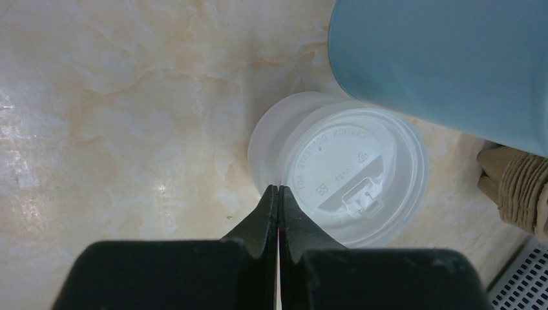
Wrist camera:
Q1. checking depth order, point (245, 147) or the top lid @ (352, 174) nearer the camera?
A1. The top lid @ (352, 174), I think.

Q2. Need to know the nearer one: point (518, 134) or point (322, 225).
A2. Point (518, 134) sits closer.

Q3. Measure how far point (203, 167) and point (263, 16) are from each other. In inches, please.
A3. Just about 4.4 inches.

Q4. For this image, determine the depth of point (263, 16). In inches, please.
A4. Looks like 7.1 inches.

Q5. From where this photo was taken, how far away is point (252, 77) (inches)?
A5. Maybe 7.6 inches.

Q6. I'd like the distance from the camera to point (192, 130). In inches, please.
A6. 7.5 inches from the camera.

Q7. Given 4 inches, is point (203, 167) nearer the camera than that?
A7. no

